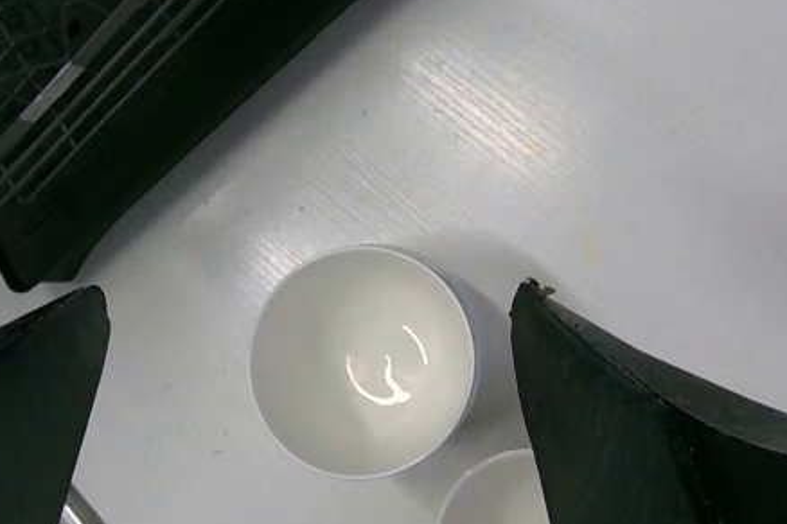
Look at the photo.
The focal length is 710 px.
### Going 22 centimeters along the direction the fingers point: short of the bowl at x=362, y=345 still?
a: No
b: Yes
a

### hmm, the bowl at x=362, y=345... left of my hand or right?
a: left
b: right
b

